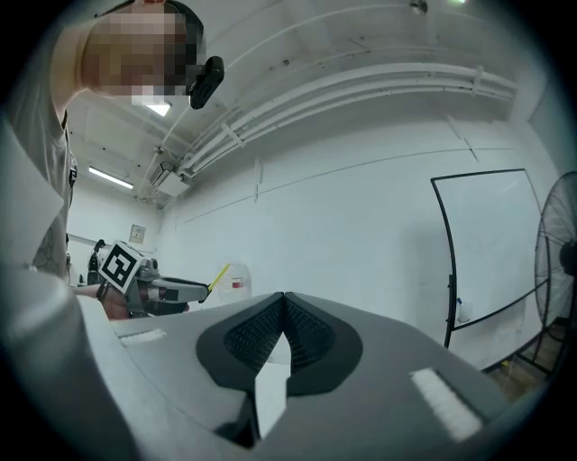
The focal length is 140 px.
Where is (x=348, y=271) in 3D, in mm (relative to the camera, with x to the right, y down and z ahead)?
(459, 330, 943)

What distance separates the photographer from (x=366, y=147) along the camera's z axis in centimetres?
109.0

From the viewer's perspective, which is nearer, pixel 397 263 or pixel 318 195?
pixel 397 263

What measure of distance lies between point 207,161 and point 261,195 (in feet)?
3.430

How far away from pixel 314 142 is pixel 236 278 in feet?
5.543

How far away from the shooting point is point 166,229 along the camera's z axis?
311.2 cm

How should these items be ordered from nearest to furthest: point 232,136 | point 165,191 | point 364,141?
point 364,141 → point 232,136 → point 165,191

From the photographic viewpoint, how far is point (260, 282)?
1.291 m

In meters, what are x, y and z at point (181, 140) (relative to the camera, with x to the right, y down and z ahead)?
(-1.874, -1.560, 1.809)

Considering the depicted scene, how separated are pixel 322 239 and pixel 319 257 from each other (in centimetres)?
15.0

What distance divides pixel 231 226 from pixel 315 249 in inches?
45.13

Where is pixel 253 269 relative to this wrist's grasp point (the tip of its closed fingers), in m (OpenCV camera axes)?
(-0.340, 0.387, 1.255)

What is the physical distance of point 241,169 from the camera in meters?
1.921

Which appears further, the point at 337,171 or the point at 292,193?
the point at 292,193

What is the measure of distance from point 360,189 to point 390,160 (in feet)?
1.340

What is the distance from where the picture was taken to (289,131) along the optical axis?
164.3 cm

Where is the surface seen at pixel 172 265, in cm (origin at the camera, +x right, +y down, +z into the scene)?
(-253.4, 83.7, 243.9)

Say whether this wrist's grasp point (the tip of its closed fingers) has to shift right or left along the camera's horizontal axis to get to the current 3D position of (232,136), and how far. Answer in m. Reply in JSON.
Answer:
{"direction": "left", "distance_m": 0.633}

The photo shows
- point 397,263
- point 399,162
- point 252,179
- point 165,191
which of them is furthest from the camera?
point 165,191

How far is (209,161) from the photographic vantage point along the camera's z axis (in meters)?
1.739

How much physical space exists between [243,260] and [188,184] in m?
2.214

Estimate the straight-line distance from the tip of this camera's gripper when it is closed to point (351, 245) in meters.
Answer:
1.009

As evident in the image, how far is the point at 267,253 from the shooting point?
132.8 centimetres

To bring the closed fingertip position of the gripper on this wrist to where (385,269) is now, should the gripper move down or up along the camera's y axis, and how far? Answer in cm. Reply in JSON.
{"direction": "down", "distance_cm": 24.6}

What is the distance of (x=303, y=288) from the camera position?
1074 mm

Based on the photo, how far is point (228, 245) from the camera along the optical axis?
1.637 meters
